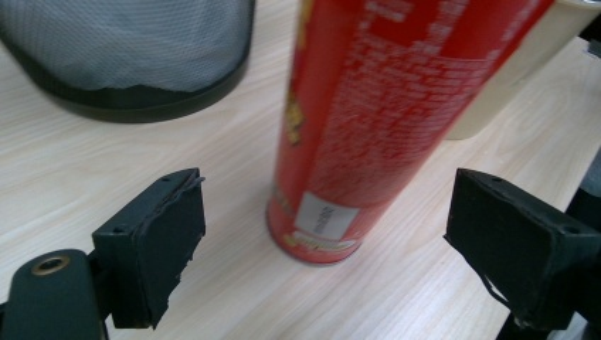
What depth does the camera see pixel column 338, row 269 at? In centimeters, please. 19.2
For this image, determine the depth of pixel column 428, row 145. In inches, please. 4.3
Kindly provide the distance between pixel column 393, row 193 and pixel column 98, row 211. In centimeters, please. 17.8
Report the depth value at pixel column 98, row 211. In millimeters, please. 192
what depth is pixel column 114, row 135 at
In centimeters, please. 22.6
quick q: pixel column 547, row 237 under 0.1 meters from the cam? Yes
